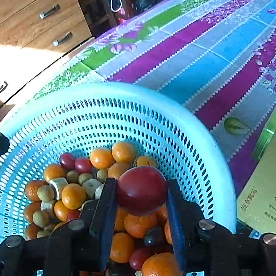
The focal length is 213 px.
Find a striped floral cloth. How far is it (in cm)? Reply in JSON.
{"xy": [229, 45], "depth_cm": 46.3}
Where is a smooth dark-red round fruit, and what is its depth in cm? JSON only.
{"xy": [142, 190], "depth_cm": 10.7}
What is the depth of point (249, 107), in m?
0.364
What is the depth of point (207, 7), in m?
0.587
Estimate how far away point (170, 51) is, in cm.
48.2
